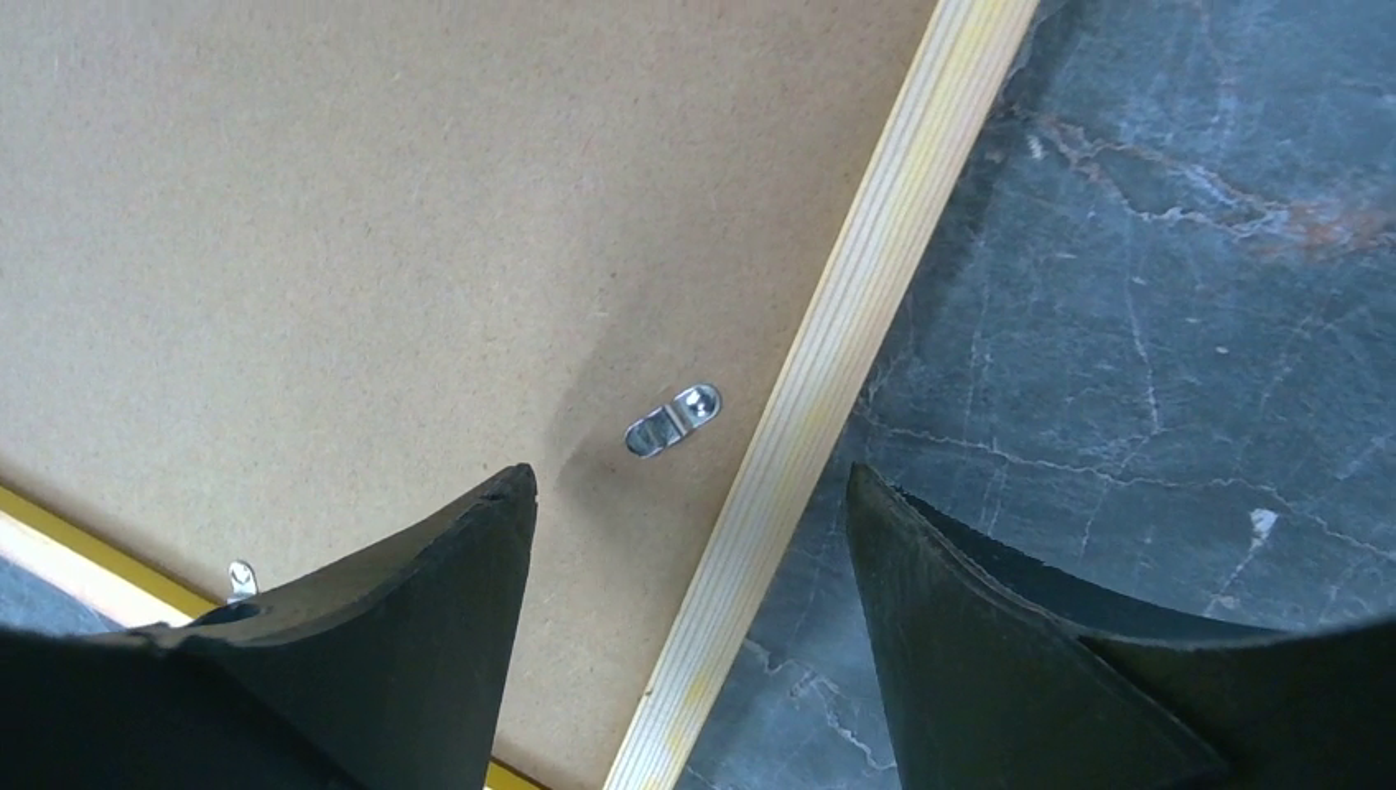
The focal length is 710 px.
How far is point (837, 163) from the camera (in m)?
0.136
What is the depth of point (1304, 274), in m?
0.127
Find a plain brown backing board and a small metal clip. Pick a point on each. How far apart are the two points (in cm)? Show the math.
Plain brown backing board: at (404, 229), depth ≈ 15.9 cm
Small metal clip: at (695, 407), depth ≈ 15.3 cm
Difference in the image plane ≈ 7.6 cm
Depth difference = 15.9 − 15.3 = 0.6 cm
Straight-line distance = √(difference in the image plane² + depth difference²) = √(7.6² + 0.6²) = 7.6 cm
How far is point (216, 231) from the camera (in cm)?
17.2
